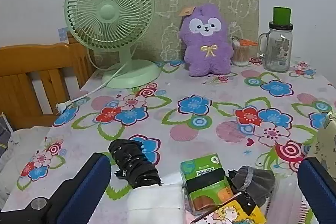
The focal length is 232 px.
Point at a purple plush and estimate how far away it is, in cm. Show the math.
Position in the image: (206, 41)
Opposite edges: (183, 46), (229, 36)
Apparent size = √((229 - 183)² + (46 - 36)²) = 47 px
Real size ≈ 13.7 cm
Depth = focal length · real size / apparent size = 232 · 13.7 / 47 = 67.6 cm
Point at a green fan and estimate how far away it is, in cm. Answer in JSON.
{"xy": [110, 14], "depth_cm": 46.5}
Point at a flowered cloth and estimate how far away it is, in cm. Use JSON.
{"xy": [200, 112], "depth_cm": 48.9}
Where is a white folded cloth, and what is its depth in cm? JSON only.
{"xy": [155, 218], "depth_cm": 23.3}
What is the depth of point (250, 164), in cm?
35.0
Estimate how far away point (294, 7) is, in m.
0.73
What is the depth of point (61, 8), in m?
0.65
